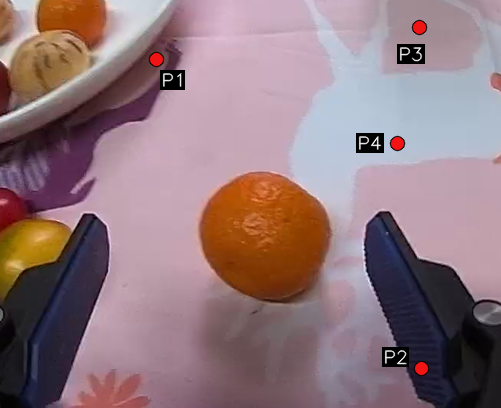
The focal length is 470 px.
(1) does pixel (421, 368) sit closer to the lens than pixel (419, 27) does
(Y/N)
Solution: Y.
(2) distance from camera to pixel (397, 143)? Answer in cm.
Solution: 20
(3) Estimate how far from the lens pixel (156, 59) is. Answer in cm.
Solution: 26
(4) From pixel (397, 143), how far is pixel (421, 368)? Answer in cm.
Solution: 13
